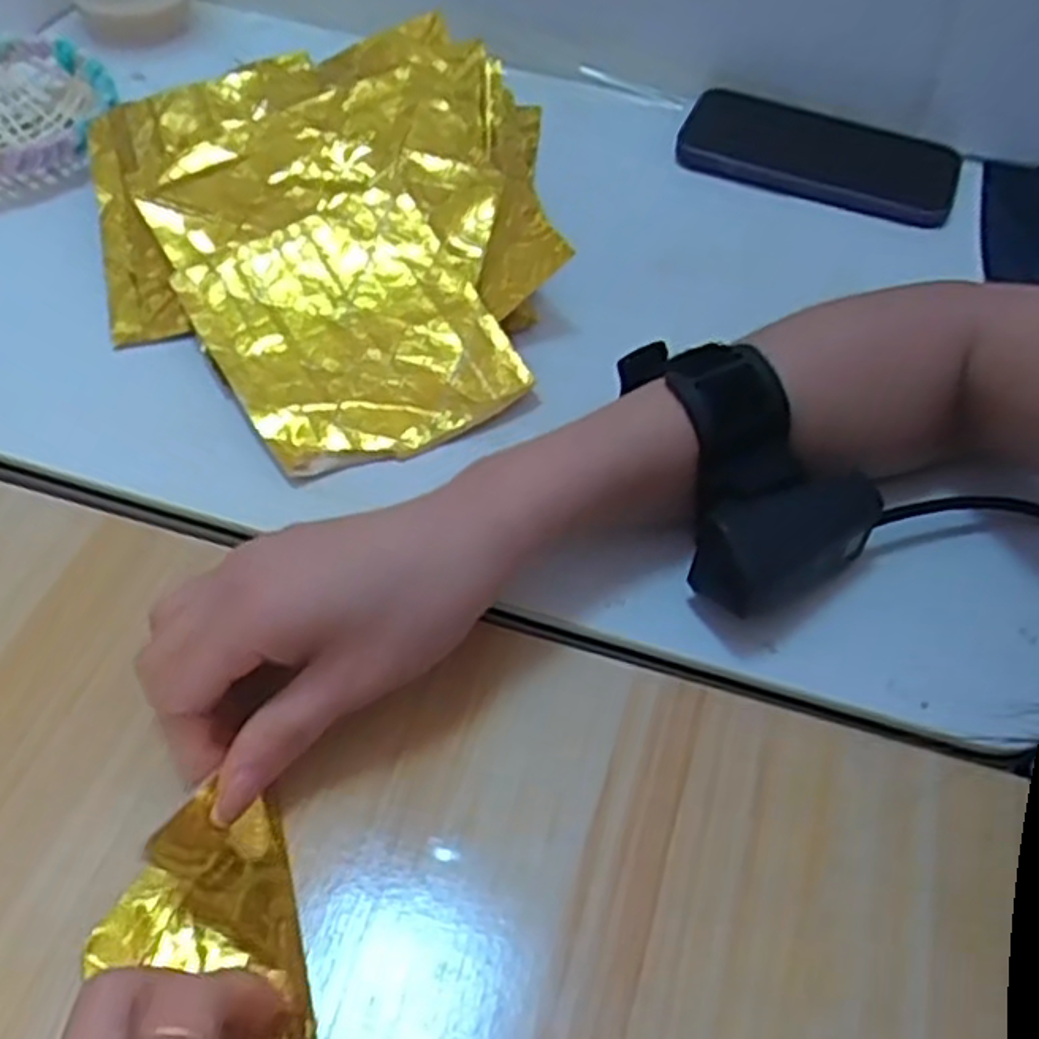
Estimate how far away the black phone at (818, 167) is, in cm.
55.7
